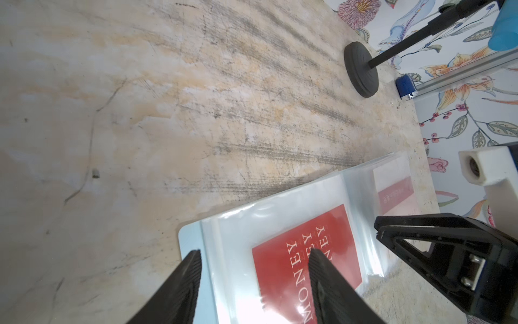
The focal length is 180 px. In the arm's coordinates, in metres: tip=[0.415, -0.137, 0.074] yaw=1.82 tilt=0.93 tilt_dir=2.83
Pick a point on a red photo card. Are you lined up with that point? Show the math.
Red photo card: at (281, 257)
Going straight down, the gripper lands at: (213, 245)
Error right in the picture ~ 0.063 m
Error up in the picture ~ -0.013 m
Picture right, in the arm's axes = (cos(yaw), sin(yaw)) = (cos(1.82), sin(1.82)) = (-0.247, 0.969)
Picture up, in the arm's axes = (-sin(yaw), cos(yaw)) = (-0.969, -0.247)
Move = error right * picture right + error up * picture up = 0.063 * (-0.247, 0.969) + (-0.013) * (-0.969, -0.247) = (-0.003, 0.064) m
Goal = tip + move = (0.415, -0.137) + (-0.003, 0.064) = (0.412, -0.073) m
Distance to move = sqrt((-0.003)**2 + 0.064**2) = 0.064 m
Lined up (within 0.02 m)? 0.064 >= 0.02, so no
